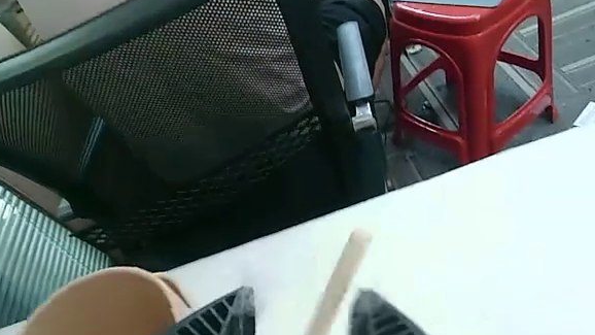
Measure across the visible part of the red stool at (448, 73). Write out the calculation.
Real span ≈ 33.6 cm
Edge pixels: (392, 77), (552, 67)
Span in pixels = √((552 - 392)² + (77 - 67)²) = 160 px
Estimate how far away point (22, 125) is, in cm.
45.6
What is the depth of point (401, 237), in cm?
35.5
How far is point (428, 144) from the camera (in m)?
1.14
